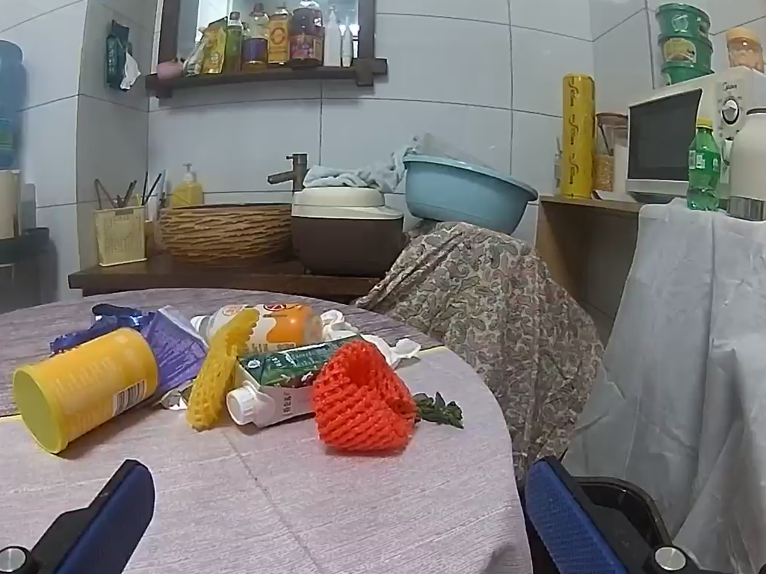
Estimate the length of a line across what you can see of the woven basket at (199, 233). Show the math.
Actual size ≈ 13.4 cm
Opposite edges: (225, 204), (226, 262)
Size in pixels = √((226 − 225)² + (262 − 204)²) = 58 px
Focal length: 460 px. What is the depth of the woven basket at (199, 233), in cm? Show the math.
Depth = focal length × actual size / size in pixels = 460 × 13.4 / 58 = 106.3 cm
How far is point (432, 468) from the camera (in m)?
0.314
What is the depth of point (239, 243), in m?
1.029
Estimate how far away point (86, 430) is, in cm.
30.9
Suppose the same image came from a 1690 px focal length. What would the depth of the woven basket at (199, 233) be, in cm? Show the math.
Depth = focal length × actual size / size in pixels = 1690 × 13.4 / 58 = 390.4 cm
